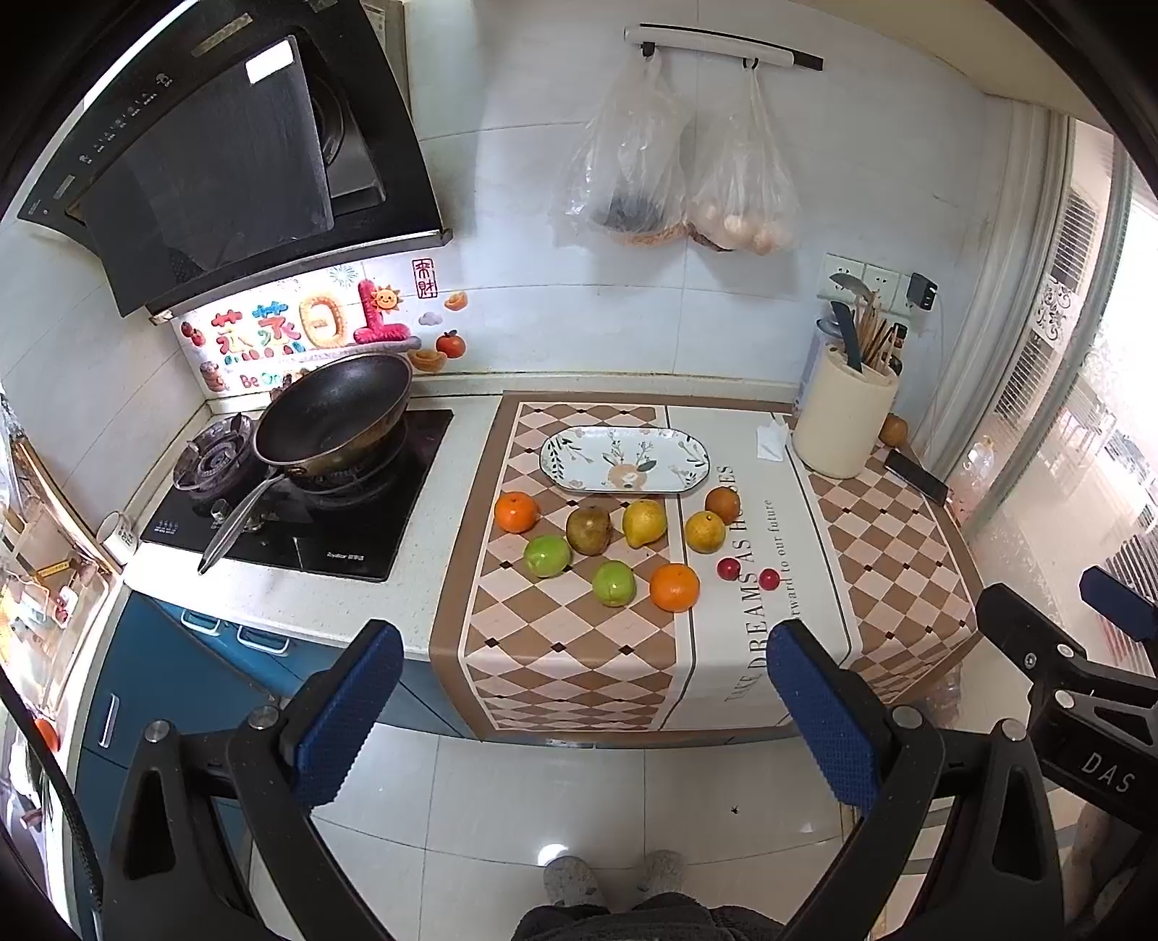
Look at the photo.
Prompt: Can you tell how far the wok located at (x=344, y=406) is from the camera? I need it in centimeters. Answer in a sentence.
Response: The distance from the camera to the wok located at (x=344, y=406) is 75.2 cm.

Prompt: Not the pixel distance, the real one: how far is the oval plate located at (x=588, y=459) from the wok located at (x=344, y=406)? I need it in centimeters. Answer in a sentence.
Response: The segment joining the oval plate located at (x=588, y=459) and the wok located at (x=344, y=406) has a length of 47.9 cm.

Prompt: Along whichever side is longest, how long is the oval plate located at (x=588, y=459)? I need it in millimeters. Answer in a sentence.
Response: Along its longest axis, the oval plate located at (x=588, y=459) measures 280 mm.

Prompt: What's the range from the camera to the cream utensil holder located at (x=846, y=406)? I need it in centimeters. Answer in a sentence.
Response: The depth of the cream utensil holder located at (x=846, y=406) is 62.4 cm.

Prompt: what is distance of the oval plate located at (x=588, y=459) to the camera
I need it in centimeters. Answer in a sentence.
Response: Measured from the camera, the oval plate located at (x=588, y=459) is 74.4 cm away.

